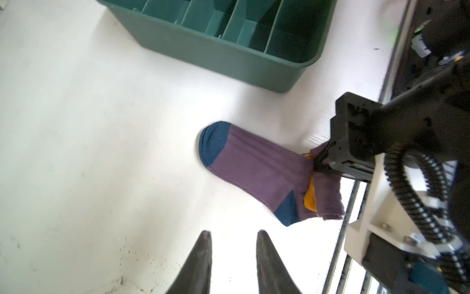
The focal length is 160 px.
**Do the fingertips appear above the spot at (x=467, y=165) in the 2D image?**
No

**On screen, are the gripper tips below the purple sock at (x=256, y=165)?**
Yes

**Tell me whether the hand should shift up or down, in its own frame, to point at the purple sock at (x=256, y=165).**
Down

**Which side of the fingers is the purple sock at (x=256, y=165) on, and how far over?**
35 mm to the right

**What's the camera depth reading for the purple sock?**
Roughly 247 mm

